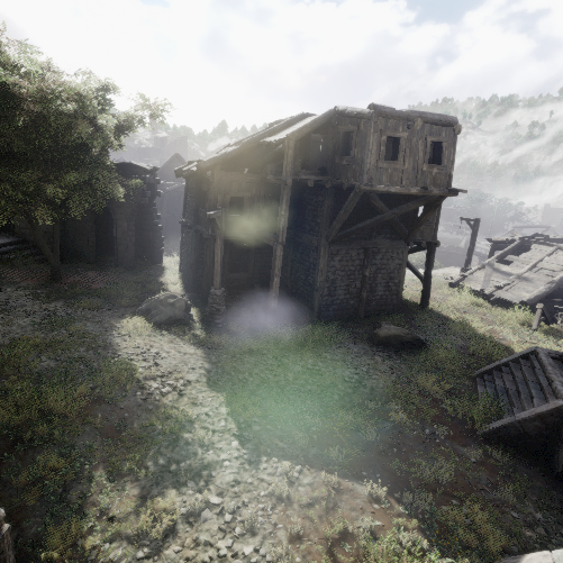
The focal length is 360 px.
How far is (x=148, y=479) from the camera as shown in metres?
8.04

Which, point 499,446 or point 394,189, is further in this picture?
point 394,189

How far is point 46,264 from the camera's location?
21.4 meters

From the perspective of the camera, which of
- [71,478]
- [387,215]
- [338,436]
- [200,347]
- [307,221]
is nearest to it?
[71,478]

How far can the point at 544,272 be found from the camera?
23506 mm

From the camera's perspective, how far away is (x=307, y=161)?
18039 mm

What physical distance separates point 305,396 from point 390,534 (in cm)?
466

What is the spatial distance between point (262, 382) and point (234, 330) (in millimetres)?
4046

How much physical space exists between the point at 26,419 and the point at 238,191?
12256 mm

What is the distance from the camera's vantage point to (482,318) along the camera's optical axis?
810 inches

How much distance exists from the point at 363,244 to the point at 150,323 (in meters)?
10.5

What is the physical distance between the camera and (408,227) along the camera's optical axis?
1877cm

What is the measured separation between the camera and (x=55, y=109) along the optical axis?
1353 centimetres

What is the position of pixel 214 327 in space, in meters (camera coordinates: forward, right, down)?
(15.84, -3.01, 2.00)

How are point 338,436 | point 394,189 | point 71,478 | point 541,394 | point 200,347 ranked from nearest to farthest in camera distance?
point 71,478
point 338,436
point 541,394
point 200,347
point 394,189

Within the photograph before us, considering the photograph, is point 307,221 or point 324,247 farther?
point 307,221

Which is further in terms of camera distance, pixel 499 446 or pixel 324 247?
pixel 324 247

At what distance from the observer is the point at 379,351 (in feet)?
50.4

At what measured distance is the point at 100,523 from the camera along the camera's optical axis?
694 cm

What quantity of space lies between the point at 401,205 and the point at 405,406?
8855 mm

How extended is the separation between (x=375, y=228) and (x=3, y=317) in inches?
650

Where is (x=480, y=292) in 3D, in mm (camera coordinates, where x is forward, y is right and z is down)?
(24733, 13011, 654)

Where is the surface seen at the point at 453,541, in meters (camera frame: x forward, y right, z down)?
(7.66, 3.38, 5.12)
